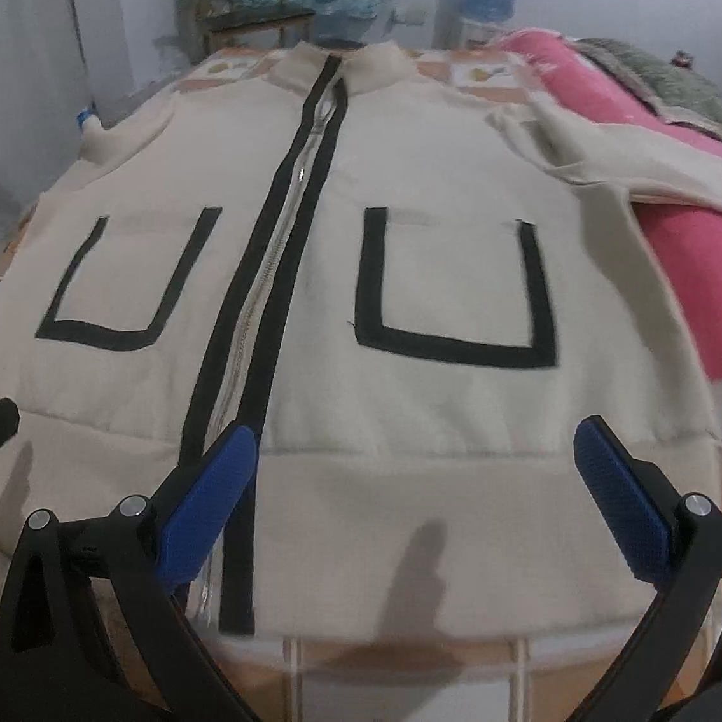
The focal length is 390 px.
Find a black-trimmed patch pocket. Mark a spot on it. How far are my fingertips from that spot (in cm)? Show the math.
Where the fingertips would meet: pixel (413, 422), depth ≈ 12.9 cm
Black-trimmed patch pocket: pixel (434, 281), depth ≈ 24.5 cm
Ahead = object depth - fingertip depth = 24.5 - 12.9 = 11.6 cm
Right of the fingertips ≈ 1.4 cm
Down from the fingertips ≈ -5.7 cm
Total distance = √(ahead² + right² + down²) = √(11.6² + 1.4² + (-5.7)²) = 13.0 cm
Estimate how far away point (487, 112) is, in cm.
41.3
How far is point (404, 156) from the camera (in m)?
0.330
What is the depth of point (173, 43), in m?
1.351
